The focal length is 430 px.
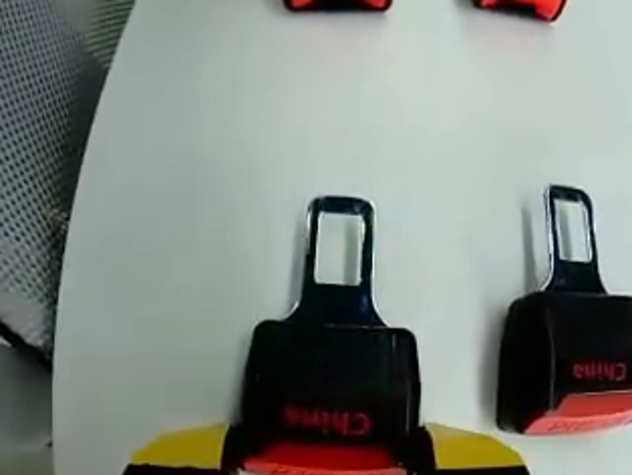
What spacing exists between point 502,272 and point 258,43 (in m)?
0.145

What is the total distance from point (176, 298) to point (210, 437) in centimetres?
5.9

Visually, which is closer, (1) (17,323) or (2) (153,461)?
(2) (153,461)

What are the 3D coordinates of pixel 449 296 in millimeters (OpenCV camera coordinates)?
(48, 21, 146)

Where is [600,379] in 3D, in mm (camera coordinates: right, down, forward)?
(91, 44, 109)

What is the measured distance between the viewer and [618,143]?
17.3cm

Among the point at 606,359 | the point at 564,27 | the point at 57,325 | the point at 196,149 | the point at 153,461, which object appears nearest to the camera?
the point at 153,461

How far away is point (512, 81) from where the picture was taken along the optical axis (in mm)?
180

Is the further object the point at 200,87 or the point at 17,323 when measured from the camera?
the point at 200,87

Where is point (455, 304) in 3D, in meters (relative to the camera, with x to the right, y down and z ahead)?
(0.050, 0.024, 0.145)

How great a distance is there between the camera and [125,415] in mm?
129

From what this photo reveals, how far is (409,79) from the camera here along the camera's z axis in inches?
6.98

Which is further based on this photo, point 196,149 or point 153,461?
point 196,149

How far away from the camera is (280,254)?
0.150 meters

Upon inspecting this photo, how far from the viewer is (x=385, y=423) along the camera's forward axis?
113 mm

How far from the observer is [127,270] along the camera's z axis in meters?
0.146

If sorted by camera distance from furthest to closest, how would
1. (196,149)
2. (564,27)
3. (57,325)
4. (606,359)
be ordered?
(564,27) > (196,149) > (57,325) > (606,359)

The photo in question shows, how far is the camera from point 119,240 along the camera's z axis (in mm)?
150

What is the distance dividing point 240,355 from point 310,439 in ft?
0.133

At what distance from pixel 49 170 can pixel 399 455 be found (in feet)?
0.566

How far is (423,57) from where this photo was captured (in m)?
0.182

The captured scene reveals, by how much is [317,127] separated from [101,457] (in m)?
0.150

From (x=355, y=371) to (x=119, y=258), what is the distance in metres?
0.095
